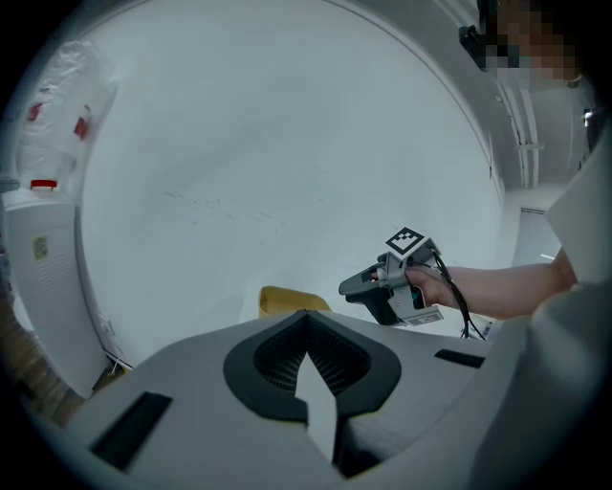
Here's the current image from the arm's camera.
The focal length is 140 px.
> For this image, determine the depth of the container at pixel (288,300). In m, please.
0.366 m
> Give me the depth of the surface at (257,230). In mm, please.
354 mm
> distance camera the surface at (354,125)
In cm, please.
35.7 cm
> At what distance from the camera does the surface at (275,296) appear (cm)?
35.4 cm
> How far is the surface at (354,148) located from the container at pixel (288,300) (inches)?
18.6 in
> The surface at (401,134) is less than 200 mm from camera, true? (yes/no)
No
